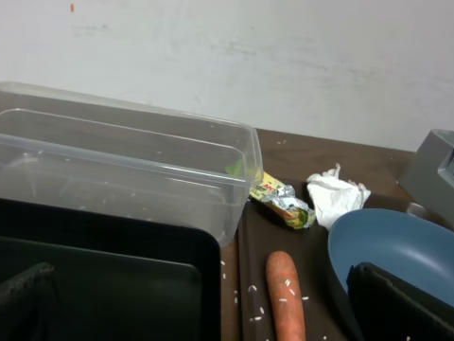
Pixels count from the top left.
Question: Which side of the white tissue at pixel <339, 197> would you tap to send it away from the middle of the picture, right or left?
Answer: Left

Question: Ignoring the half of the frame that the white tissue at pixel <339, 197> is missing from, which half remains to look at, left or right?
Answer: Right

